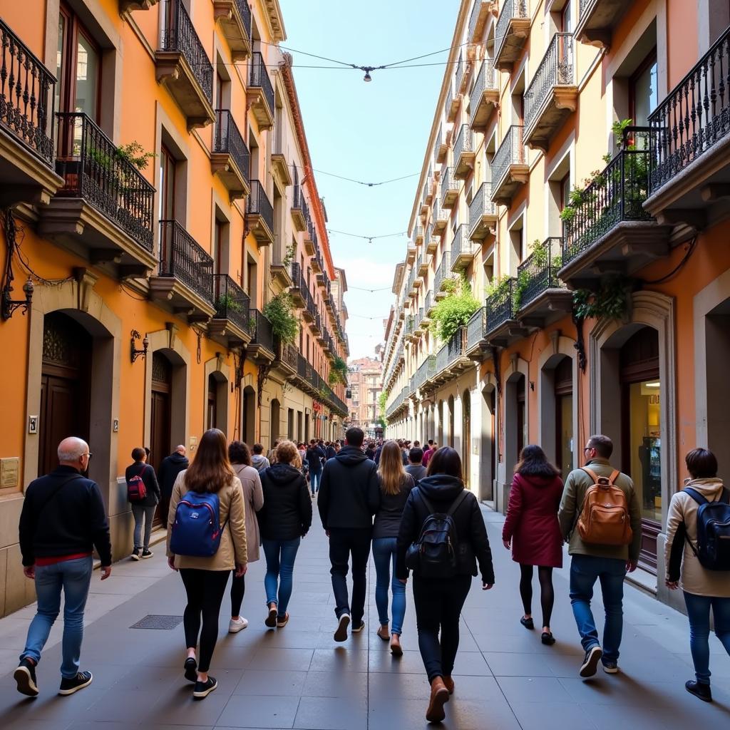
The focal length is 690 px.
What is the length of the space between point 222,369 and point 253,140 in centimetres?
760

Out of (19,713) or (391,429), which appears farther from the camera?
(391,429)

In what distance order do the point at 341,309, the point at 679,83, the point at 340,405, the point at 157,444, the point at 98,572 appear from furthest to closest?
the point at 341,309, the point at 340,405, the point at 157,444, the point at 98,572, the point at 679,83

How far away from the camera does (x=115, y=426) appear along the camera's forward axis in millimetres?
9797

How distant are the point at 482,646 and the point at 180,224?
9.09 meters

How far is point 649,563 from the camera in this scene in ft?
30.4

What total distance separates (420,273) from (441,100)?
874 cm

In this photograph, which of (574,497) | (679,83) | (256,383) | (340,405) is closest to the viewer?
(574,497)

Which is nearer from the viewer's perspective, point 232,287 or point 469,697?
point 469,697

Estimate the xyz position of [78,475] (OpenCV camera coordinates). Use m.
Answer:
(-2.06, 0.80, 4.98)

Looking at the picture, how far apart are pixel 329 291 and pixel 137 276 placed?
37025mm

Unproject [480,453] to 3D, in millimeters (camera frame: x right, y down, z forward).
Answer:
(3301, 2529, 19750)

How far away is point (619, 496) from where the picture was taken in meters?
5.59

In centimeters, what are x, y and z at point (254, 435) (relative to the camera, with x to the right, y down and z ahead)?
(-329, 209, 2059)

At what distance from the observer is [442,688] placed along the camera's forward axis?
4.46 m

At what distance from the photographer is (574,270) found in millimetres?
9812

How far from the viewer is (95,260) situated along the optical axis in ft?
29.1

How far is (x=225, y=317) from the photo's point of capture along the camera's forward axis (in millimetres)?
14695

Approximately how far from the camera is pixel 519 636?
259 inches

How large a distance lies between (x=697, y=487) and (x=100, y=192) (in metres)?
7.25

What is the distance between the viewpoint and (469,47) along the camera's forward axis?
22.5m

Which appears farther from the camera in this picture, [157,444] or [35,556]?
[157,444]

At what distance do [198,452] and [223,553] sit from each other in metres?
0.77
